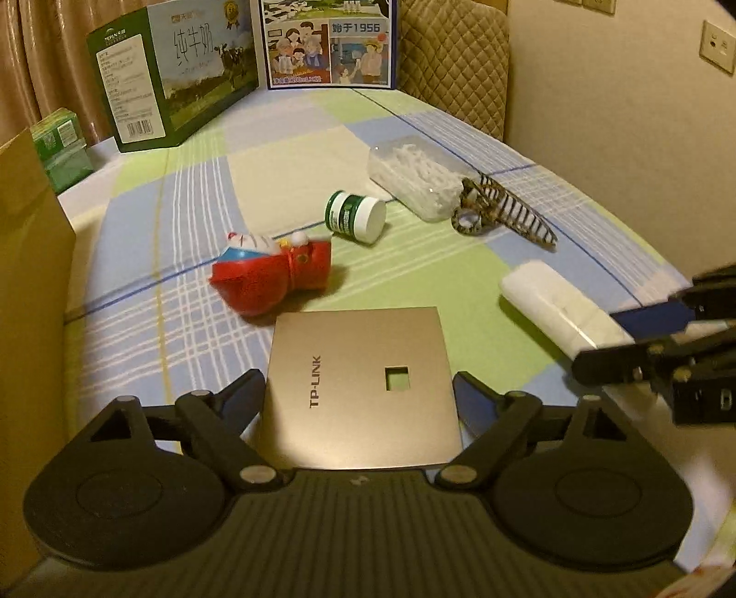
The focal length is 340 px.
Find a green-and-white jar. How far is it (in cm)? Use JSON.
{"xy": [354, 215], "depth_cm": 21.9}
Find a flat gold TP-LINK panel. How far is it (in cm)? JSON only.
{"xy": [359, 368], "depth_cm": 15.3}
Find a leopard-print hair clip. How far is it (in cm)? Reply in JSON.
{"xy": [501, 212], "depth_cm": 23.8}
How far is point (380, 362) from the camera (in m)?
0.155
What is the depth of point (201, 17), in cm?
32.8
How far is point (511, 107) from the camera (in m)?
0.791
